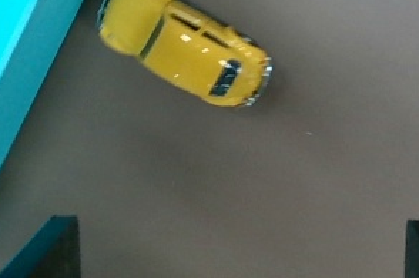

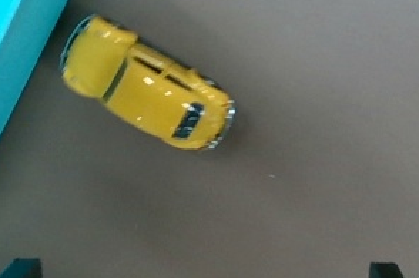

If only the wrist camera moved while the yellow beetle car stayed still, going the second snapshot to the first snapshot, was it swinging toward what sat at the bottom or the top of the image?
The bottom.

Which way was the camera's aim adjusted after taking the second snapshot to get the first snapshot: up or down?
Down.

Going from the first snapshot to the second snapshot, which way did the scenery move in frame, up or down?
Down.

